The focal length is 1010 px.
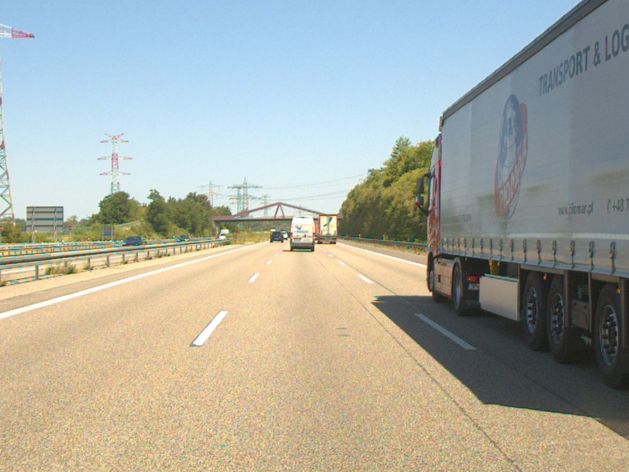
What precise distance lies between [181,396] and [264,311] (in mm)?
10353

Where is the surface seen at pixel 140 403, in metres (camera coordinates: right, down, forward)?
(-1.57, 1.44, 9.16)

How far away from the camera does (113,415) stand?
28.0 ft

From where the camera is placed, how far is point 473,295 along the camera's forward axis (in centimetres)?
1859

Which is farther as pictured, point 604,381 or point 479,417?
point 604,381

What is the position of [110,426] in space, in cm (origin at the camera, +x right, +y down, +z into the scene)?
(-163, 145, 812)

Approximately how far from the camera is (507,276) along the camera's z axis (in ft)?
55.3

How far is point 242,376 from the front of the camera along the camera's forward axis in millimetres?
10927

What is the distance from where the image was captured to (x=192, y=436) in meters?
7.63

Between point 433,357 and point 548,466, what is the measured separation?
598 cm

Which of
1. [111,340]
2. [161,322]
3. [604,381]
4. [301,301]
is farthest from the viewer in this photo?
[301,301]

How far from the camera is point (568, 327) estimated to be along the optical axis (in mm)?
12202

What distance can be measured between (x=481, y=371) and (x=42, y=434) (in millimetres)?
5515

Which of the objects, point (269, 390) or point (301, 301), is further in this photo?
point (301, 301)

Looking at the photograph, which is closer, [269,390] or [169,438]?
[169,438]

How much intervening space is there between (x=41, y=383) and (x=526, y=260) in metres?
6.94

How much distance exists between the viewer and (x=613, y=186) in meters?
10.4

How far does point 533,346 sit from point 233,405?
6340mm

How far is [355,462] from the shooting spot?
693 cm

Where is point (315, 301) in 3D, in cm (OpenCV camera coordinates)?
(3, 141, 2284)

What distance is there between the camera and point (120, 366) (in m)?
11.7

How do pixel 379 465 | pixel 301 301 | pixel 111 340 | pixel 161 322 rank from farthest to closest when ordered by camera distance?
pixel 301 301, pixel 161 322, pixel 111 340, pixel 379 465

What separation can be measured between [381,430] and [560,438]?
1.38m
